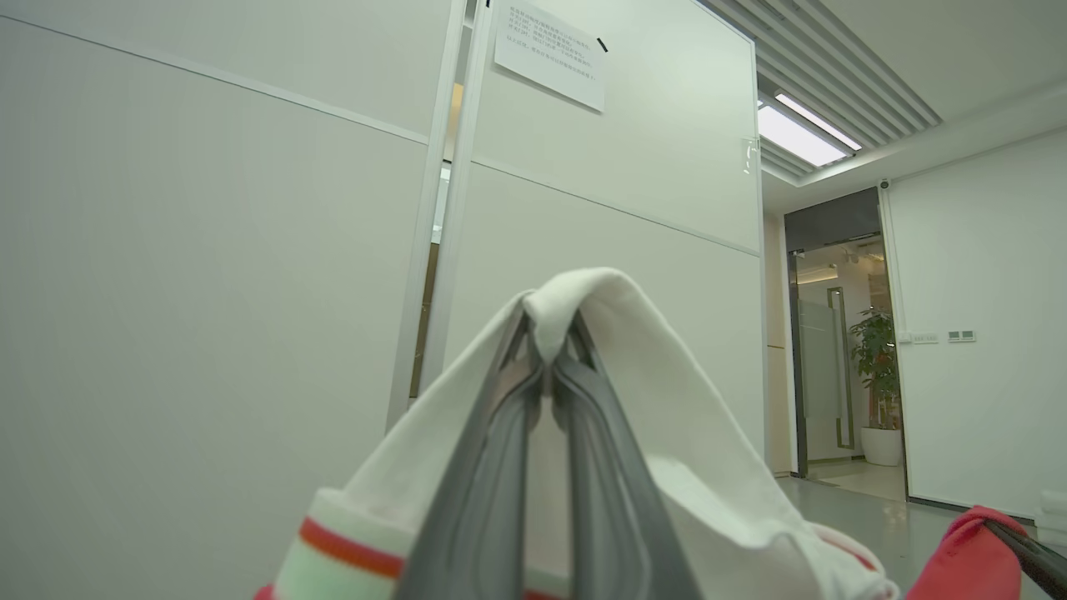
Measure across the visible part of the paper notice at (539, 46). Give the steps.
Real size: about 29.0 cm
Edges: (495, 25), (604, 77)
Size in pixels = sqrt((604 - 495)^2 + (77 - 25)^2) = 121 px
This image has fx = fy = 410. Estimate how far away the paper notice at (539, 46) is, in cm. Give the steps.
Distance from the camera = focal length * real size / size in pixels = 410 * 29.0 / 121 = 98.3 cm
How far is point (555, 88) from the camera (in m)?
0.917
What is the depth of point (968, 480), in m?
2.431
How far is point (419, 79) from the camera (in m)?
0.761
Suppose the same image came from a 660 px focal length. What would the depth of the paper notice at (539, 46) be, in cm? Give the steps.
Distance from the camera = focal length * real size / size in pixels = 660 * 29.0 / 121 = 158.2 cm
